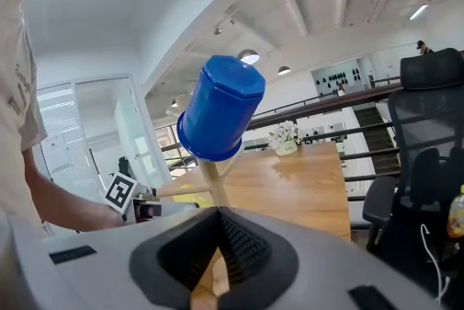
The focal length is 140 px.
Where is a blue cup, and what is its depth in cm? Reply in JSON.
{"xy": [230, 90], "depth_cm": 8.3}
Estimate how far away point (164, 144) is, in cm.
618.3
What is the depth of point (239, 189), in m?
0.572
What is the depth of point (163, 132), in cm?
619.0
